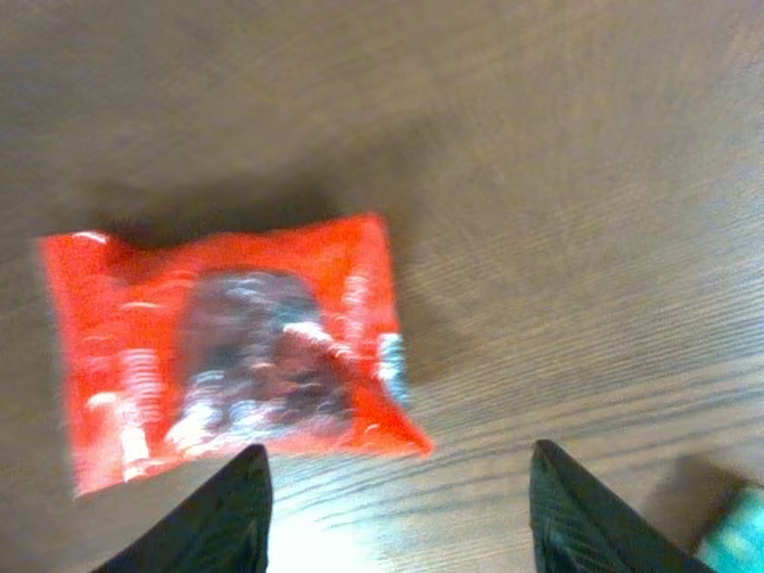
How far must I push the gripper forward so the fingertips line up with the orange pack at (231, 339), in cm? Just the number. 10.0
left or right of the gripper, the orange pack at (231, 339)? left
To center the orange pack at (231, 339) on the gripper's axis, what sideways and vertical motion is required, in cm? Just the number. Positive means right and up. -6.6, -3.4
